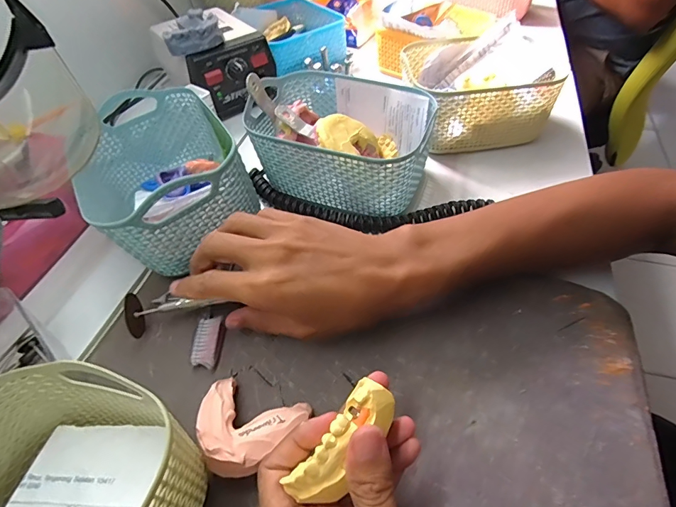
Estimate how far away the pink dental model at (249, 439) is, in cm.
24.4
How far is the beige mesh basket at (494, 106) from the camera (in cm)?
45.6
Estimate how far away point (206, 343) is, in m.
0.289
